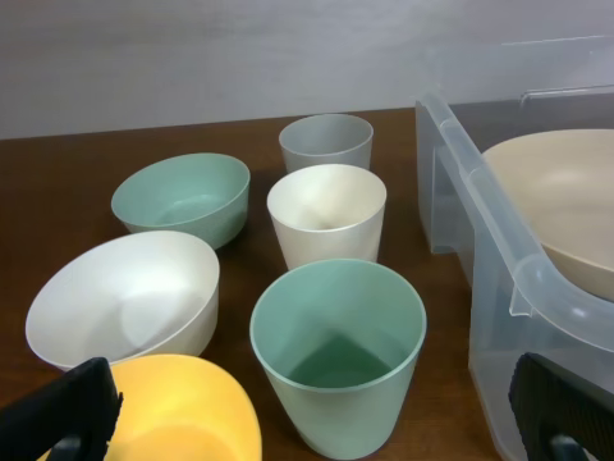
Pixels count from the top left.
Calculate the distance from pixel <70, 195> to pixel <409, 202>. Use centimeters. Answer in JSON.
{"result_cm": 37.7}

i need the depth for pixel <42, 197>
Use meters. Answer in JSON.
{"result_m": 0.480}

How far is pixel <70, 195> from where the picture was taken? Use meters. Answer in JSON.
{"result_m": 0.478}

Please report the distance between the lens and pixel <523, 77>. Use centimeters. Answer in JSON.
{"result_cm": 30.7}

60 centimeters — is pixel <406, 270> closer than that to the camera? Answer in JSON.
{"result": true}

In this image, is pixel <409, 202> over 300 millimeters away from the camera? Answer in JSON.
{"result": true}

